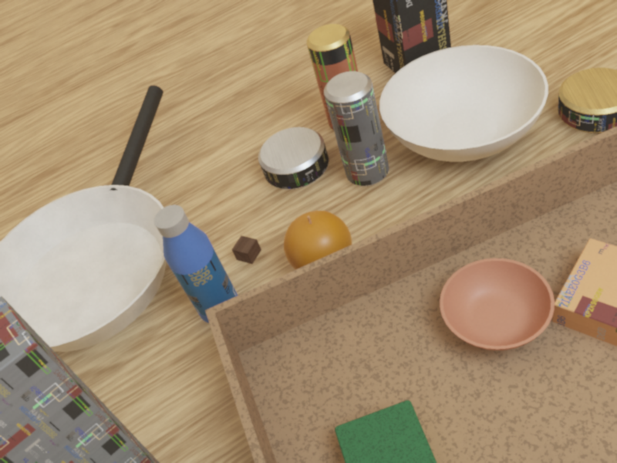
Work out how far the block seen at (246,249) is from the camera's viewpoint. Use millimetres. 762 millimeters
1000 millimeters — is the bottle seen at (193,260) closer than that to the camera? Yes
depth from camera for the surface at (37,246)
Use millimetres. 856 millimeters
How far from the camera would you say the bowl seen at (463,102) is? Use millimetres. 863 millimeters
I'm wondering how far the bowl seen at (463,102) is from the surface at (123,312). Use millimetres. 490 millimeters
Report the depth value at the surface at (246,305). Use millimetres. 647 millimeters
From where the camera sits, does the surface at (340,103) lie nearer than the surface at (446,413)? No
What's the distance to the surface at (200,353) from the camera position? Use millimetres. 705 millimeters
